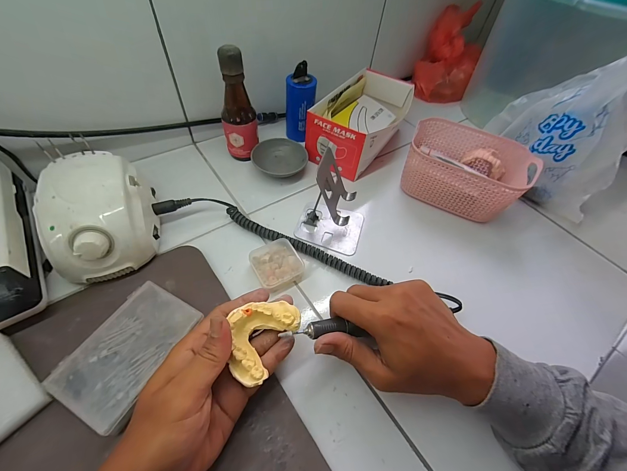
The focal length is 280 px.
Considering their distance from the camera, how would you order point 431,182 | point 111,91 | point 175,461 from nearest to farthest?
point 175,461 < point 431,182 < point 111,91

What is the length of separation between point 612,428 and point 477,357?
0.11m

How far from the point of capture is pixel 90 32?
39.4 centimetres

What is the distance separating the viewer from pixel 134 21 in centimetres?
42.1

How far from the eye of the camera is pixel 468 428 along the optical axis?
264mm

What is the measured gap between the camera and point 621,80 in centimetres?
31.8

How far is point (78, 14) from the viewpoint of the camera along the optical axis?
376mm

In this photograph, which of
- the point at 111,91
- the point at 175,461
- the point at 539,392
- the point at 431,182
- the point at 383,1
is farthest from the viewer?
the point at 383,1

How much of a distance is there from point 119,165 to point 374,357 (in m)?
0.36

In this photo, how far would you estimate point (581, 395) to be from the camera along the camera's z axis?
228mm

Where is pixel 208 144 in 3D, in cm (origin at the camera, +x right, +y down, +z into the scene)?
(-18.6, -16.2, 49.4)

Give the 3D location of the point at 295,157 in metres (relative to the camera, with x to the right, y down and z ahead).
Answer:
(-0.031, -0.130, 0.462)

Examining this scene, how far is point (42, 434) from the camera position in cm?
23.4

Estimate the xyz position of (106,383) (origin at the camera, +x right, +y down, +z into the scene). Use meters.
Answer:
(-0.185, 0.132, 0.247)

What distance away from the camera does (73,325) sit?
0.954ft

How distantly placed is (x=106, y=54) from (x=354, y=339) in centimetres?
53.7

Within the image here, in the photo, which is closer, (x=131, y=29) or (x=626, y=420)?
(x=626, y=420)

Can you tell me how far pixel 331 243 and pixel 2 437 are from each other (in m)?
0.36

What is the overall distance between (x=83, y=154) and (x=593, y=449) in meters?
0.57

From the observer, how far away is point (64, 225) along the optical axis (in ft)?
0.93

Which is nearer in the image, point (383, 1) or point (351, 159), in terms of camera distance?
point (351, 159)

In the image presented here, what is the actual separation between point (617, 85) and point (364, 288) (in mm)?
381
